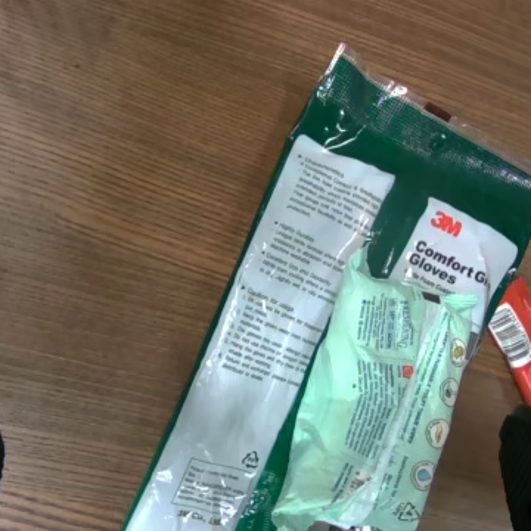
Hey, is the pale green wipes packet within 6 centimetres of your fingertips right now?
No.
